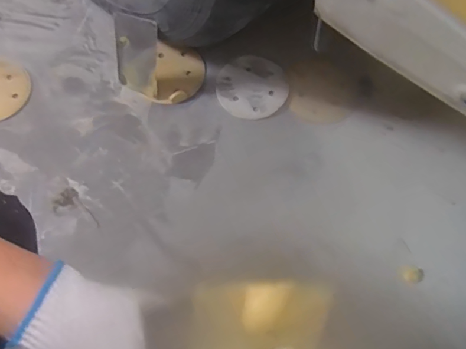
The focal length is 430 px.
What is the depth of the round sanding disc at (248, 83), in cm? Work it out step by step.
Edge pixels: (215, 87), (289, 87)
Physical span ≈ 12.2 cm
Apparent span = 289 − 215 = 74 px
Distance = focal length × physical span / apparent span = 430 × 12.2 / 74 = 70.9 cm
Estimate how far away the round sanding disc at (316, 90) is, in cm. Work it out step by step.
Edge pixels: (290, 90), (354, 91)
Physical span ≈ 10.7 cm
Apparent span = √((354 − 290)² + (91 − 90)²) = 64 px
Distance = focal length × physical span / apparent span = 430 × 10.7 / 64 = 71.9 cm
